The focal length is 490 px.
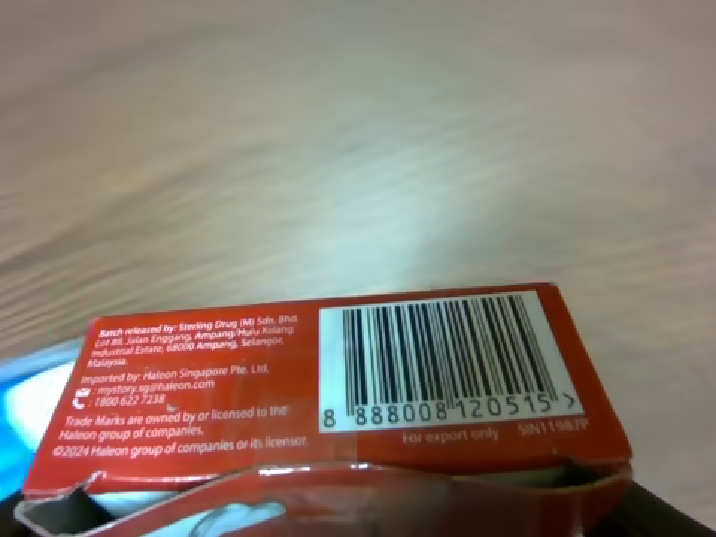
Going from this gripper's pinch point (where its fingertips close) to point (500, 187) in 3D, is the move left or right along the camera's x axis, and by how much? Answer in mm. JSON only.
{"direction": "right", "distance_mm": 95}

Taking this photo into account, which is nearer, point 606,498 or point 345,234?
point 606,498

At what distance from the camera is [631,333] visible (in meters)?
0.30

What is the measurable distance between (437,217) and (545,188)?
68 mm

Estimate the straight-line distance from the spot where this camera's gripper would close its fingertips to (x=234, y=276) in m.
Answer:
0.25

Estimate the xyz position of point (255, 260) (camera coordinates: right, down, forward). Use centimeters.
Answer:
(-7.0, -0.6, 32.9)

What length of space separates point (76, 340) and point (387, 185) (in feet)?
0.82

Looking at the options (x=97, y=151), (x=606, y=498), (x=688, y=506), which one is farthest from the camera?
(x=97, y=151)

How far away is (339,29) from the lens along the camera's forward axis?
0.32m

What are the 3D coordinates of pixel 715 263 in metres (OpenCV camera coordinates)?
(0.211, -0.003, 0.296)

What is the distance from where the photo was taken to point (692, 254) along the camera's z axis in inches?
11.72

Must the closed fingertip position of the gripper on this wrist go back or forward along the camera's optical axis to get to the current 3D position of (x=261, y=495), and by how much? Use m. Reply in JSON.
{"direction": "back", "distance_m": 0.034}

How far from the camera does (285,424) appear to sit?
6.4cm

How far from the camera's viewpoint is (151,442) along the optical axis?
0.207 ft

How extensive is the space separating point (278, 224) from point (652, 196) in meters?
0.23

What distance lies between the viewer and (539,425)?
0.211 feet

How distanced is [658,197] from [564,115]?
7.5 centimetres

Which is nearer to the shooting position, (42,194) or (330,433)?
(330,433)

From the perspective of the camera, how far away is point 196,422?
0.07m

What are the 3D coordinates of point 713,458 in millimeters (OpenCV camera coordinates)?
(209, 112, 295)

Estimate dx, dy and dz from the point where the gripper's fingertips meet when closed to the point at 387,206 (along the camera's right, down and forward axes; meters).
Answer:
(0.024, -0.075, 0.224)

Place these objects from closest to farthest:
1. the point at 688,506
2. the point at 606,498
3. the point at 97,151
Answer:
the point at 606,498 < the point at 688,506 < the point at 97,151

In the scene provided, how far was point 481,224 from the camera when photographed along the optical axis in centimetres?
31.2

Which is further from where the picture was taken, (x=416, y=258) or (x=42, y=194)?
(x=42, y=194)

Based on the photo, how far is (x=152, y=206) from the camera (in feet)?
1.11

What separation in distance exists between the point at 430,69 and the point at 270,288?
17.9 centimetres

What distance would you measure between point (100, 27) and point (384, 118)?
22.4cm
